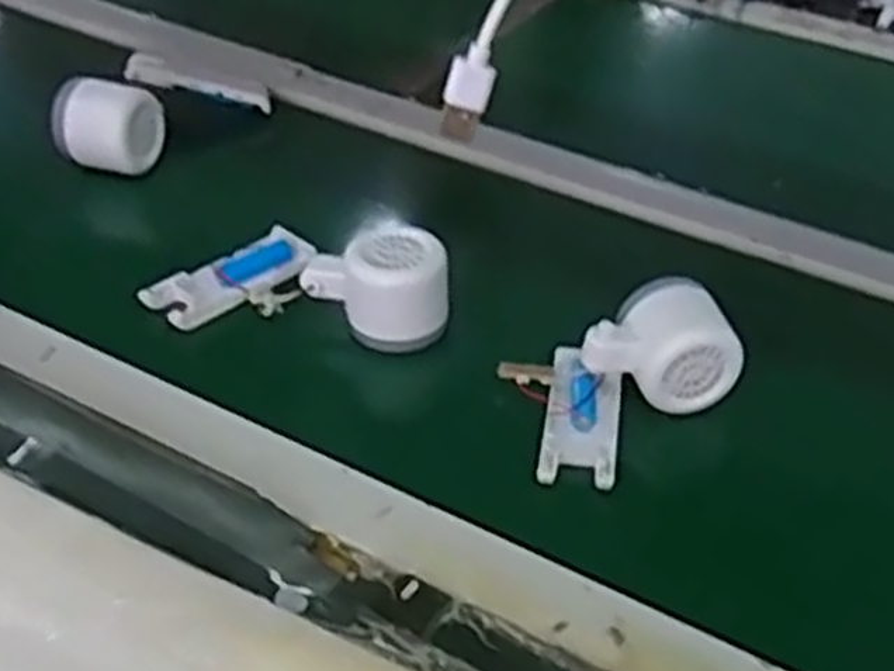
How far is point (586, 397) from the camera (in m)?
0.544
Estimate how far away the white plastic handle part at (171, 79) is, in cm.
81.1
